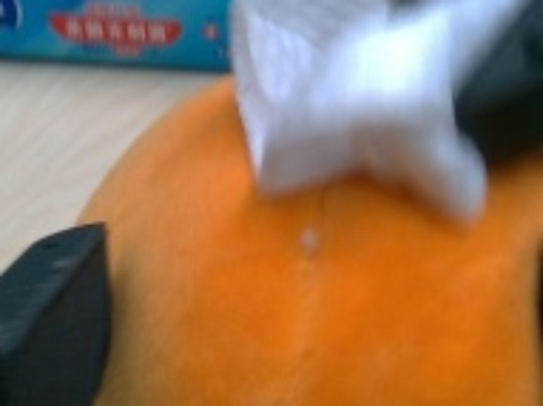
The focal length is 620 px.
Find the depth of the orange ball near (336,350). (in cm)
8.4cm.
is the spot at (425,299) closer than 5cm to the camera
No
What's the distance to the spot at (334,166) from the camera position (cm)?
Roughly 8.7cm from the viewpoint.
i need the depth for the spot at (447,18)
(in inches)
Around 3.1in.
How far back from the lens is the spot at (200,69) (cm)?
The depth is 30.2cm.
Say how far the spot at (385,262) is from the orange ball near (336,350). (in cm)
Best guess: 1.4cm.
